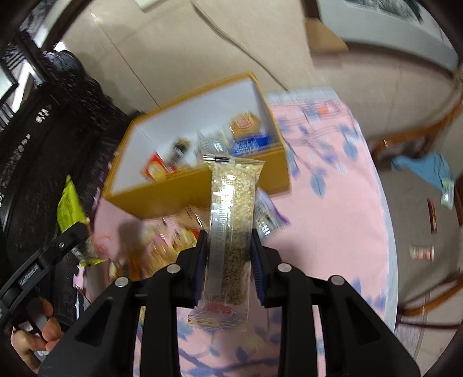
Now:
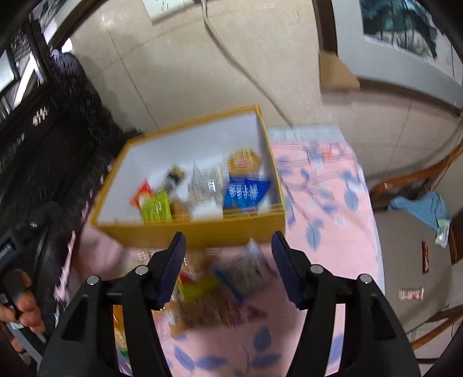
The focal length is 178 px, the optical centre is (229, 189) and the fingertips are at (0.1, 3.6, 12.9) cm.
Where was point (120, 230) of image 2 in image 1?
[134, 199]
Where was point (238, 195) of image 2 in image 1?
[243, 151]
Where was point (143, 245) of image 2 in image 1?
[157, 214]
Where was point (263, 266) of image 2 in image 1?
[273, 213]
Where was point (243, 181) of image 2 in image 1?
[247, 140]
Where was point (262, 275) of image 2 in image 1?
[272, 222]
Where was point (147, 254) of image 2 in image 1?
[161, 223]
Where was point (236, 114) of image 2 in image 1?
[232, 81]
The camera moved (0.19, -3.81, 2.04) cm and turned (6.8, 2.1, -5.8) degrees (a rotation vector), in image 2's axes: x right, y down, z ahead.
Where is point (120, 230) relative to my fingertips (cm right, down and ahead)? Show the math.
Same point in image 1: (134, 199)
Lens distortion: too large to triangulate
Depth ~ 24.1 cm
Right of the camera ~ -17.5 cm
Down from the camera ~ 6.5 cm
From the fingertips = (right, down, depth) - fingertips = (-17.5, 6.5, 24.1) - (0.1, 3.6, 12.9) = (-17.6, 2.9, 11.2) cm
Between the fingers? no
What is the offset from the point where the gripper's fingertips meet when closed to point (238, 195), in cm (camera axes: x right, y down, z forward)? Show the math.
Same point in image 1: (243, 151)
Lens distortion: small
Without the rotation = (243, 151) rotated by (-6.8, -2.1, 5.8) degrees = (239, 174)
Shift in y = 174 - 195 = -21 px
Pixels from centre = 174 - 189 = -15 px
Depth = (focal length * move down - pixels from centre * move ahead) / shift = (178 * (-3.81) - (-15) * 2.04) / (-21) = (-678.18 - (-30.6)) / (-21) = -647.58 / (-21) = 30.8 cm
Right of the camera = (x - centre x) * depth / focal length = (238 - 229) * 30.8 / 178 = 1.6 cm
Down from the camera = (y - centre y) * depth / focal length = (195 - 189) * 30.8 / 178 = 1.0 cm
From the fingertips = (right, down, depth) - fingertips = (1.6, 1.0, 30.8) - (0.1, 3.6, 12.9) = (1.5, -2.6, 17.9) cm
Between the fingers? no
